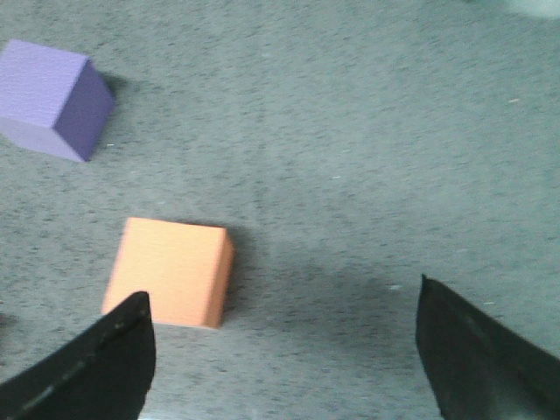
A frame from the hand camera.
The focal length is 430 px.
- the purple cube horizontal side vs hand: left
- the purple cube approach depth from fingertips: 20 centimeters
- Up or down in image to aim the gripper at the purple cube: up
